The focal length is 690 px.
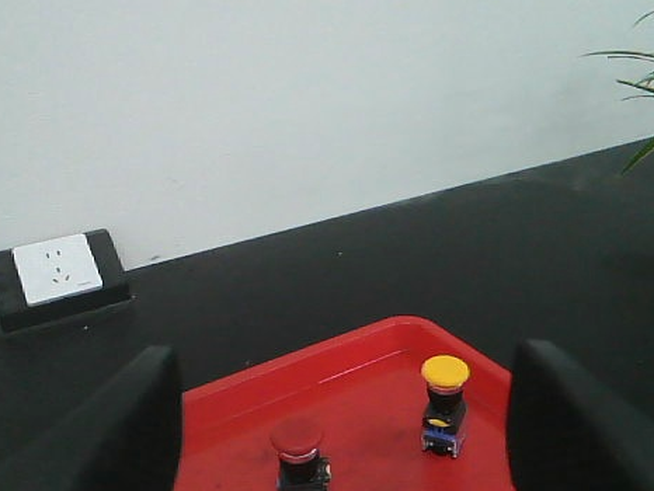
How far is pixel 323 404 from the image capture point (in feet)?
2.163

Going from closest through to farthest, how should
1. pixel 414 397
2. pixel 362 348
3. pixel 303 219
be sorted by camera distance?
pixel 414 397
pixel 362 348
pixel 303 219

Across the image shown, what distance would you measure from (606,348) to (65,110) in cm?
67.7

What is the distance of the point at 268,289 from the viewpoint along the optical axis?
0.888 metres

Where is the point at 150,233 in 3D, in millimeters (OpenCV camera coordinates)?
(-241, -16, 966)

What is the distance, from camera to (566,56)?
1.248m

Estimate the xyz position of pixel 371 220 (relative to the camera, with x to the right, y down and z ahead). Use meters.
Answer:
(0.070, -0.038, 1.086)

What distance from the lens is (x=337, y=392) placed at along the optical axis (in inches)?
26.68

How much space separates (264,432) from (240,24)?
0.544 metres

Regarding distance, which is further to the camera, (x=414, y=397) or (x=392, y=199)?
(x=392, y=199)

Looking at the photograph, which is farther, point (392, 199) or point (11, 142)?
point (392, 199)

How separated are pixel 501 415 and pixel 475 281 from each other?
0.279 metres

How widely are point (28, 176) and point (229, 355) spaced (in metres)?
0.344

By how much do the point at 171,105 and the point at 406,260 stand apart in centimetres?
37.3

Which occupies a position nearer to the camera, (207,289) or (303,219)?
(207,289)

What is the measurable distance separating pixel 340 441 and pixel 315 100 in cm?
55.9

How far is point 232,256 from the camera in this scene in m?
0.991

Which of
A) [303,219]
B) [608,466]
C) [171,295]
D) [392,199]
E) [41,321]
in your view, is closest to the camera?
[608,466]

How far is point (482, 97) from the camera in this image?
3.879 ft

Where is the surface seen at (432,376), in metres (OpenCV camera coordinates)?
(0.085, 0.106, 0.562)

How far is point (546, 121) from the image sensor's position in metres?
1.288

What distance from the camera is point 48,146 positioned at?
0.858 metres

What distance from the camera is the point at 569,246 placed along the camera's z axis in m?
0.968
